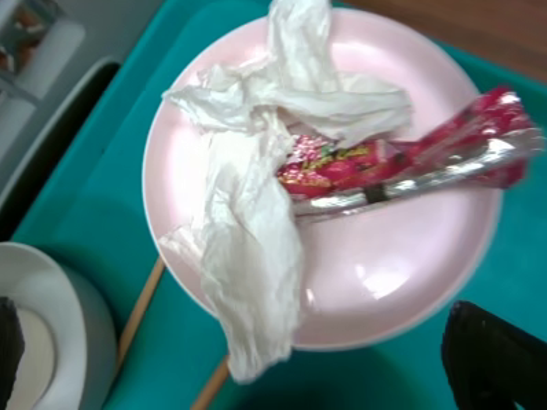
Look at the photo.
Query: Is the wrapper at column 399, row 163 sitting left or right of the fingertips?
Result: right
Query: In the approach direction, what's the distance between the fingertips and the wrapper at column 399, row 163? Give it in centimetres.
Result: around 11.5 centimetres
